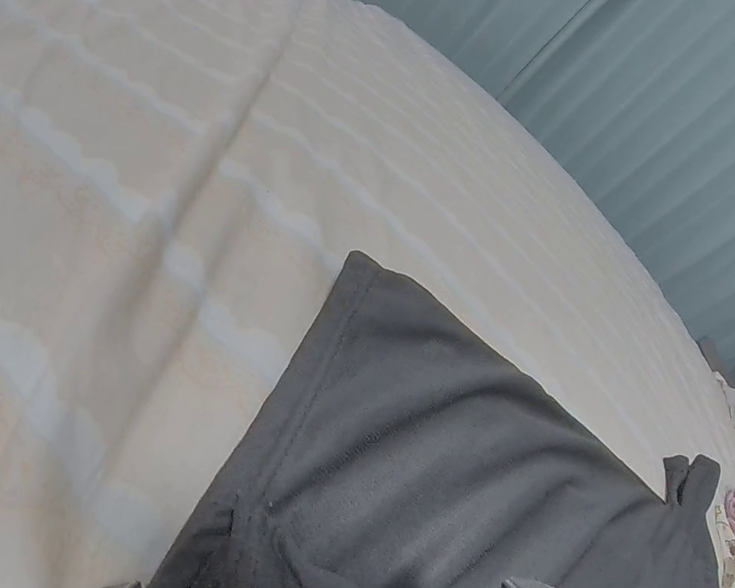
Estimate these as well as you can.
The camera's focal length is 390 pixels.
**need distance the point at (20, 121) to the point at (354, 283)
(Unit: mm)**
190 mm

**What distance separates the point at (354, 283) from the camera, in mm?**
192 mm

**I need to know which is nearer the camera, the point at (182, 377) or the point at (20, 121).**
the point at (182, 377)

